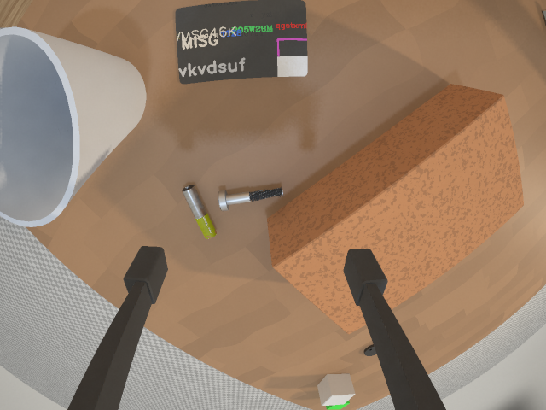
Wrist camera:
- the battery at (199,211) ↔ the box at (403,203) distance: 0.141 meters.
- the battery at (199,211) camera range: 0.200 meters.
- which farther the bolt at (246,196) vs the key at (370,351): The key.
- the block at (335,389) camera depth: 0.325 meters.
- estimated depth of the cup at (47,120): 0.132 meters.
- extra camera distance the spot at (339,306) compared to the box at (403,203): 0.036 meters.
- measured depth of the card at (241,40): 0.156 meters.
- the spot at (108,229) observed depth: 0.213 meters.
